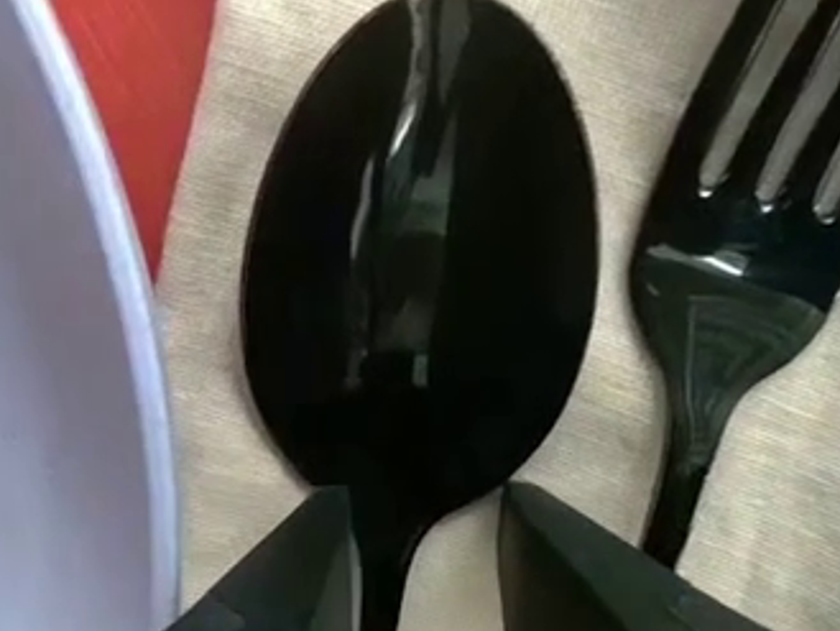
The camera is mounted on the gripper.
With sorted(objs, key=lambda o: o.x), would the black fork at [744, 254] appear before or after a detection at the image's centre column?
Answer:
After
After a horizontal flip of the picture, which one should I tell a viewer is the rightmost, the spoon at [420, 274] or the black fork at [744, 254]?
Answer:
The spoon
